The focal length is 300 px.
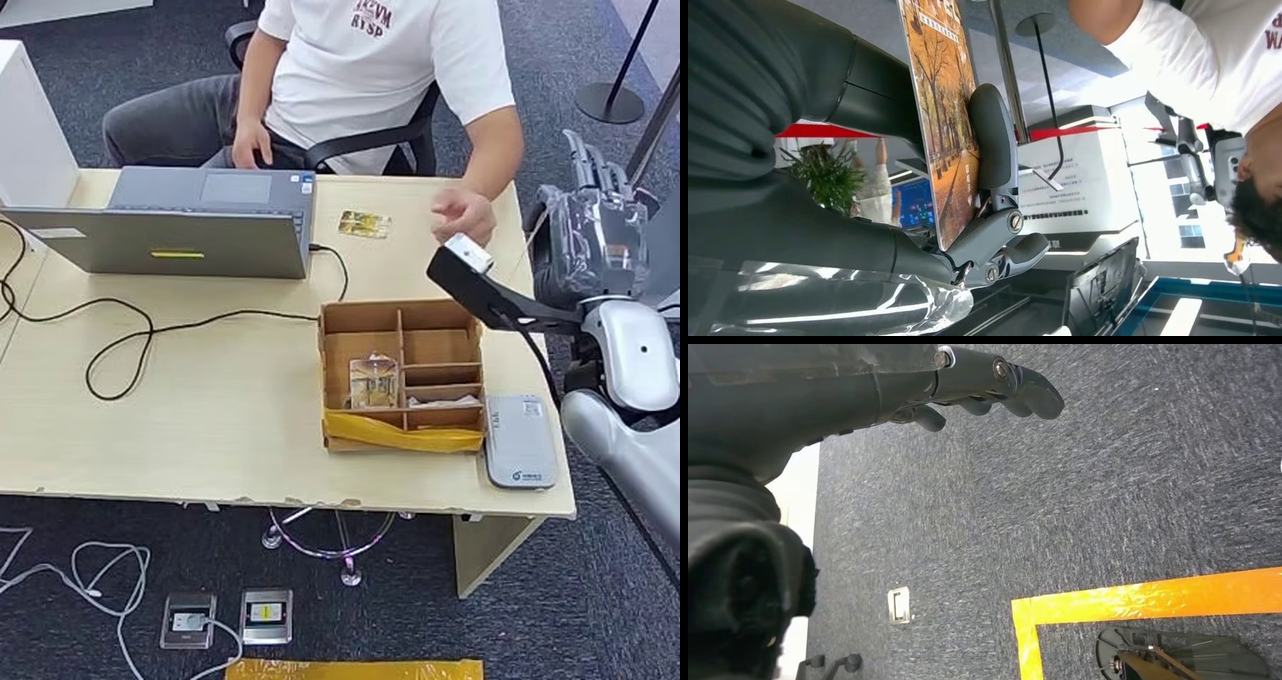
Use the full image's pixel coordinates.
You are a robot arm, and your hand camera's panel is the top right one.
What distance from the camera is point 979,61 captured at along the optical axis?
9.003 ft

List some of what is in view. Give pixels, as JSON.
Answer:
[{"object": "room key card", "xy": [943, 126]}]

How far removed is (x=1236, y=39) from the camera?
23.16 inches

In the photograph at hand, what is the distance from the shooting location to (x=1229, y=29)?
0.59m

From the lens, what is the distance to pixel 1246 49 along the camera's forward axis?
58.3cm

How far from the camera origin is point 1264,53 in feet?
1.91

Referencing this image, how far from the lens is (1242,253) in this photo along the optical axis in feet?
4.64
